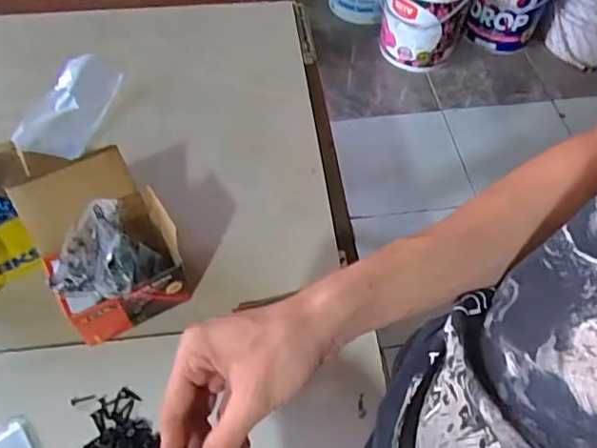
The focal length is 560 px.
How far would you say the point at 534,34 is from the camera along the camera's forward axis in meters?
2.027

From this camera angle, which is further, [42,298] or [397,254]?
[42,298]

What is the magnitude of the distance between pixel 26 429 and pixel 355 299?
0.416 metres

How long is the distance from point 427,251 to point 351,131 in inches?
59.17

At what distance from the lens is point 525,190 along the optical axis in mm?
366

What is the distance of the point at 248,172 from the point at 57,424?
0.376 meters

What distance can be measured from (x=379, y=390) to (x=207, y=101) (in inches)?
18.29

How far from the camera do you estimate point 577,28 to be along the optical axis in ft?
6.529

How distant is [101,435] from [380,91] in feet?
5.548

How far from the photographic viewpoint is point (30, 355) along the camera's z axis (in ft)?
2.042

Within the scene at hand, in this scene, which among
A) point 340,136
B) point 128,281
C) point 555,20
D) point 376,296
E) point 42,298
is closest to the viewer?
point 376,296

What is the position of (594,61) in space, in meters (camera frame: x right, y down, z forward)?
(1.088, -0.596, 2.032)

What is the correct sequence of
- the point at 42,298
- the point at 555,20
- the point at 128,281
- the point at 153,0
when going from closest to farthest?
the point at 128,281
the point at 42,298
the point at 153,0
the point at 555,20

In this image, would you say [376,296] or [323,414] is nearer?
[376,296]

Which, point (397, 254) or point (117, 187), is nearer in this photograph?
point (397, 254)

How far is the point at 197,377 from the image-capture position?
337mm

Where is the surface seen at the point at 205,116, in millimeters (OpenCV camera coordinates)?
(-131, -150, 792)

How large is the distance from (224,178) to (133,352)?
0.847ft

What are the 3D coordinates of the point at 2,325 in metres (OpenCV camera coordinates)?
(-0.332, 0.114, 0.641)

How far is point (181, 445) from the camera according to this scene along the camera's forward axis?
330mm

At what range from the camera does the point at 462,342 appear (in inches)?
11.83

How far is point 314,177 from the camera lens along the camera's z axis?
772 millimetres

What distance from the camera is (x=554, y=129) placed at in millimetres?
1878
